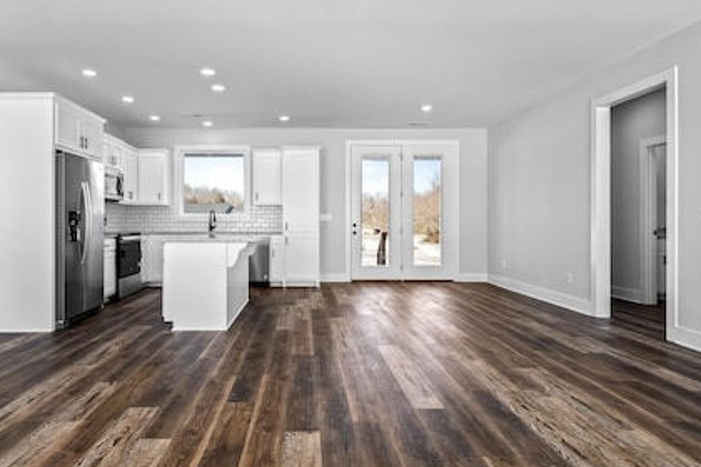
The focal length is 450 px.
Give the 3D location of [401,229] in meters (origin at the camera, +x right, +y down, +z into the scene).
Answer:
(0.86, -0.08, 8.13)

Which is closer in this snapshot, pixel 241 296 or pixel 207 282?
pixel 207 282

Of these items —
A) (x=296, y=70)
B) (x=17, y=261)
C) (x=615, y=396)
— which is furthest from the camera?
(x=296, y=70)

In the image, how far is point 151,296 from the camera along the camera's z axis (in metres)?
6.22

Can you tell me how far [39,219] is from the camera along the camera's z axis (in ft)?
13.3

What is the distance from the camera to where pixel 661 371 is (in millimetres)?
3340

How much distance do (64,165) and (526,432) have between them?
4464mm

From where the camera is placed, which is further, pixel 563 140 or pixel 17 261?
pixel 563 140

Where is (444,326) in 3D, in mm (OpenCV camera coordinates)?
(909, 914, 4593)

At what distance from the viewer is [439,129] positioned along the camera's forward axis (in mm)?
8100

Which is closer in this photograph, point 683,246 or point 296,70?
point 683,246

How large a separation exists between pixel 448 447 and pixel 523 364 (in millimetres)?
1524

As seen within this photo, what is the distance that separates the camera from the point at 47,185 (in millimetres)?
4065

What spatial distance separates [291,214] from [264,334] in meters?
3.58

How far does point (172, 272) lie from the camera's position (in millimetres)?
4244

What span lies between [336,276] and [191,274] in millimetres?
3942

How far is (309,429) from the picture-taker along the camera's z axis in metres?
2.20

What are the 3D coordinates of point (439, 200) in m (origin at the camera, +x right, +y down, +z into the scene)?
(1.55, -0.59, 8.24)

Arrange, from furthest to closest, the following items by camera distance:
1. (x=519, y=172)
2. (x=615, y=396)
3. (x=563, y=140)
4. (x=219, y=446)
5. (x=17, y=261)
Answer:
(x=519, y=172), (x=563, y=140), (x=17, y=261), (x=615, y=396), (x=219, y=446)

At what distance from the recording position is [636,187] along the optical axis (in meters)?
6.25

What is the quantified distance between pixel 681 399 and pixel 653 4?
111 inches

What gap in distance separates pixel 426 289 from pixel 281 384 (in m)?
4.75

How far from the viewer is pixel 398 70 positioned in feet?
16.2
